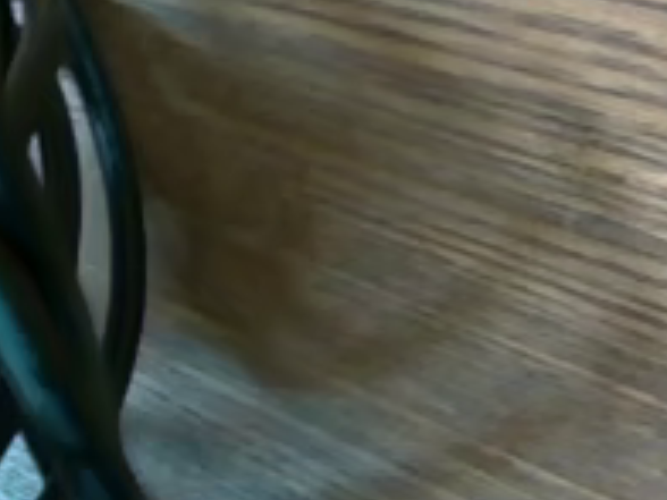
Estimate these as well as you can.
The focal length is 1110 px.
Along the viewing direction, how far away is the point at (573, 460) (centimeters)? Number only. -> 15.6
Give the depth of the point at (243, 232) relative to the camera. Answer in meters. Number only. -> 0.171
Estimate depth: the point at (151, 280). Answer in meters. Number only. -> 0.178
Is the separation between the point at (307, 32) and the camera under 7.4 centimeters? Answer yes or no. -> no
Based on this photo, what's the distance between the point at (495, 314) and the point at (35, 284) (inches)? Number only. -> 3.0
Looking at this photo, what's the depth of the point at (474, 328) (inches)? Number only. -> 6.3
